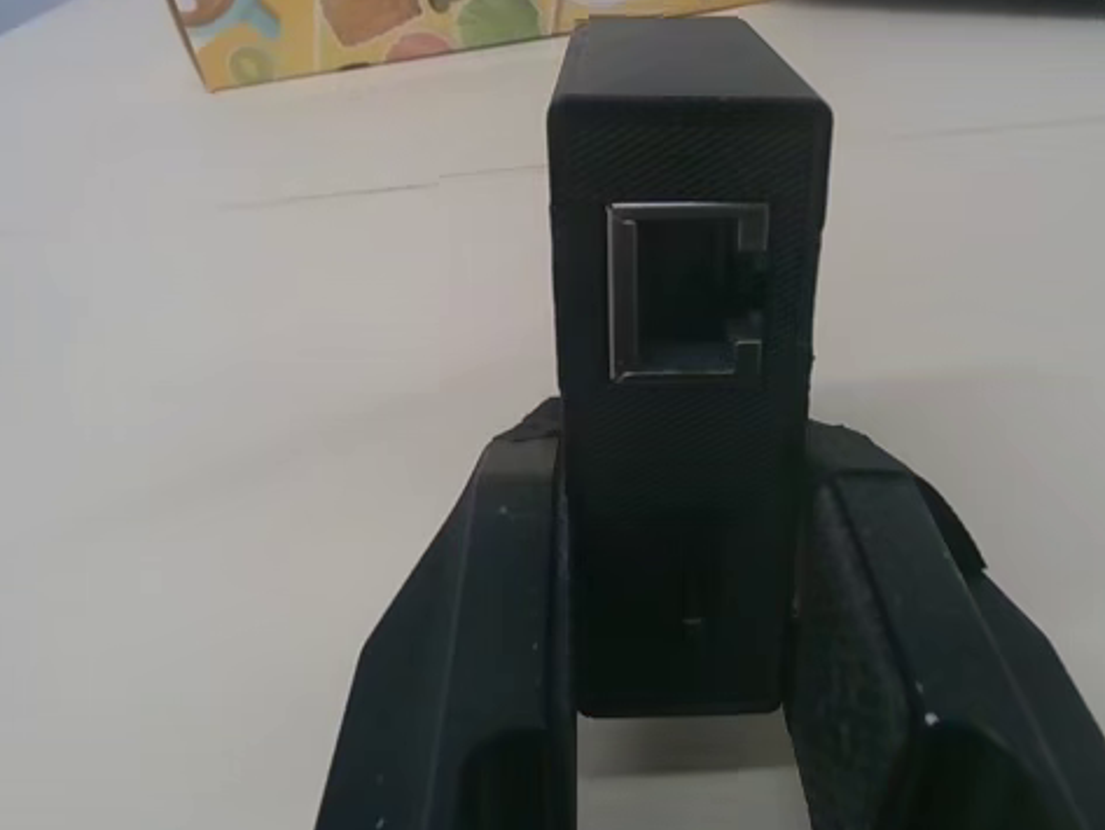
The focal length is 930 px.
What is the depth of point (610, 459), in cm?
7.6
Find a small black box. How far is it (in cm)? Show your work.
Pixel: (690, 143)
Edge pixels: (559, 367), (809, 367)
Apparent size = 809 - 559 = 250 px
Actual size ~ 2.0 cm
Distance from the camera = focal length * actual size / apparent size = 930 * 2.0 / 250 = 7.4 cm
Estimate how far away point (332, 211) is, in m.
0.228
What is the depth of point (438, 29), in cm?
32.3
